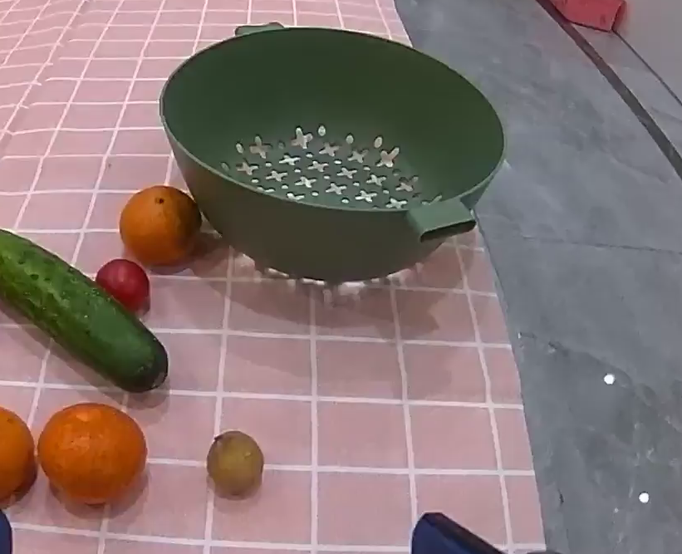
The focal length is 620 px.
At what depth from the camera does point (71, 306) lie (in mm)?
282

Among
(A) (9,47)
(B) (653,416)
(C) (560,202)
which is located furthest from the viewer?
(C) (560,202)

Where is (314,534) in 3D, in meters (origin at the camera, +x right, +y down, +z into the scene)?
(-0.009, 0.113, 0.260)

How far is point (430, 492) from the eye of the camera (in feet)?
0.93

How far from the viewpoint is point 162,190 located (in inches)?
13.55

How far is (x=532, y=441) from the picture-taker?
787 mm

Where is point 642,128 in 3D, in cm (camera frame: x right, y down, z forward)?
(78.2, -39.7, 143.7)

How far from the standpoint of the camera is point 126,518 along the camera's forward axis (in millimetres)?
251

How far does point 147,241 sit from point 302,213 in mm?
100

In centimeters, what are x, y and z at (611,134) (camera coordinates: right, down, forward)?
(65.7, -35.2, 137.3)

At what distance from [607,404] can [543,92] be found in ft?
2.92

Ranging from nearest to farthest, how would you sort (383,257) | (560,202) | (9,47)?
1. (383,257)
2. (9,47)
3. (560,202)

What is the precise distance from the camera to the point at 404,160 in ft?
1.43

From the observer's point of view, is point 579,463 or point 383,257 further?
point 579,463

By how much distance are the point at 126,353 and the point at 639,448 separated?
2.552ft

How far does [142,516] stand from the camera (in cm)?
25.3

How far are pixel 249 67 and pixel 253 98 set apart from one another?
0.89 inches

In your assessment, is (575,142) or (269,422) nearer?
(269,422)

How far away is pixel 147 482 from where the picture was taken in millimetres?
265

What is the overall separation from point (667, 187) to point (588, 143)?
0.677ft

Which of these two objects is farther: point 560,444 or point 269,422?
point 560,444

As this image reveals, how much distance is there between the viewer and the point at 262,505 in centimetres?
26.6

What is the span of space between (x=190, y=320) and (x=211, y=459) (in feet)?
0.31
